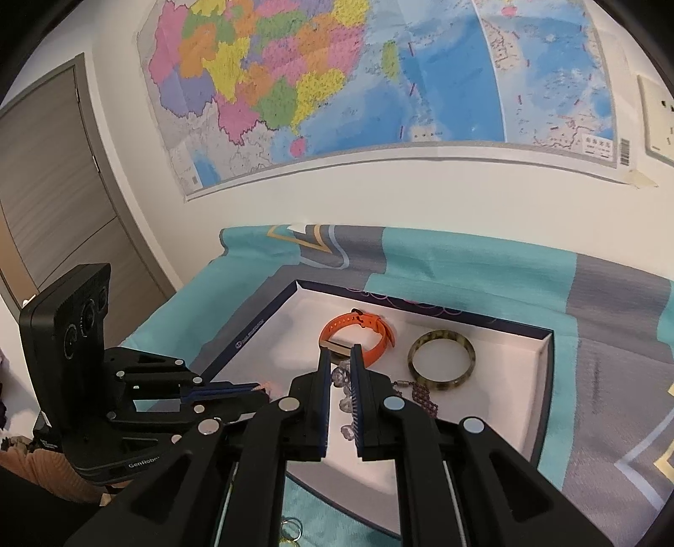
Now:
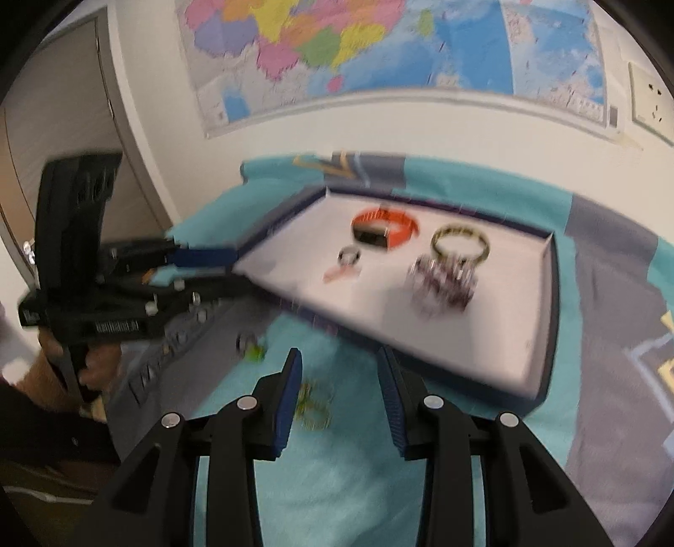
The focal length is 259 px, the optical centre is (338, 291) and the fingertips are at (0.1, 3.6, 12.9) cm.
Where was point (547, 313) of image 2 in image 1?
[533, 434]
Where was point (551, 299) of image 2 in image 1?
[540, 415]
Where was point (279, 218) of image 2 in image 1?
[247, 328]
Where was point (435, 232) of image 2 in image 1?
[413, 345]
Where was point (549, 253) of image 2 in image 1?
[546, 354]
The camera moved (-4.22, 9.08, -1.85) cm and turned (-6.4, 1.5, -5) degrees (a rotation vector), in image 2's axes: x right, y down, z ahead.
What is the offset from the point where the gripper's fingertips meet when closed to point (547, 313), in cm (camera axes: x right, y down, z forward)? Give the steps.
Same point in image 1: (533, 434)
Lens distortion: too large to triangulate
Depth by eye ~ 15.4 cm
Right of the camera ~ 16.5 cm
Down from the camera ~ 1.7 cm
Offset = (right, down, depth) - fingertips = (16.5, 1.7, 15.4) - (0.1, 3.6, 12.9) = (16.4, -1.9, 2.5) cm
Between the fingers? no
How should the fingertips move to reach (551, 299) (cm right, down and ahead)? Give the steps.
Same point in image 1: (540, 415)
Lens distortion: too large to triangulate
Depth by eye ~ 15.4 cm
Right of the camera ~ 17.0 cm
Down from the camera ~ 0.7 cm
Offset = (right, down, depth) - fingertips = (17.0, 0.7, 15.4) - (0.1, 3.6, 12.9) = (16.9, -2.9, 2.5) cm
Between the fingers? no
